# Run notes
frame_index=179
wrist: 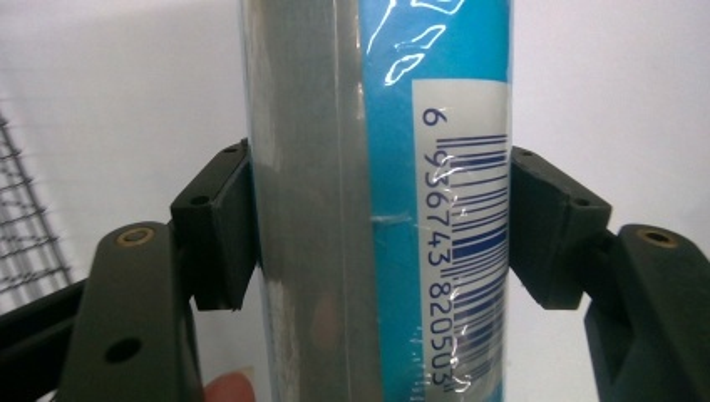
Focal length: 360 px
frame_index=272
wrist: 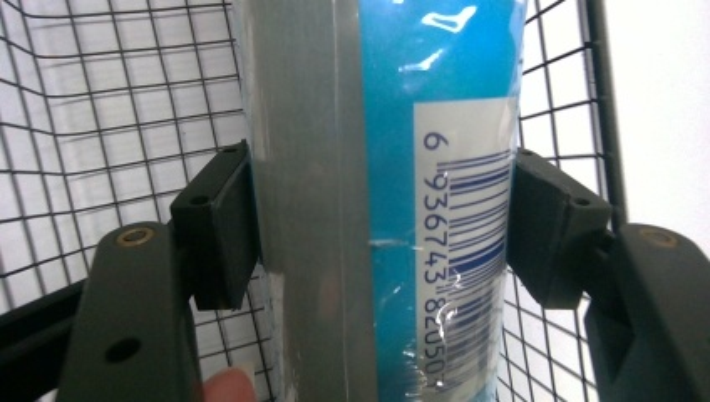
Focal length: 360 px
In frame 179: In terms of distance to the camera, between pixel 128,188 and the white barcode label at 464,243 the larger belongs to pixel 128,188.
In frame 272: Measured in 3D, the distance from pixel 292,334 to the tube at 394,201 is 0.038 metres.
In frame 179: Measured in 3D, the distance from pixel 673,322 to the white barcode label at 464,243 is 0.034 metres.
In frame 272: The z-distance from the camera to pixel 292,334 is 0.081 metres.
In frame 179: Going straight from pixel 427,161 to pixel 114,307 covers 0.059 metres.
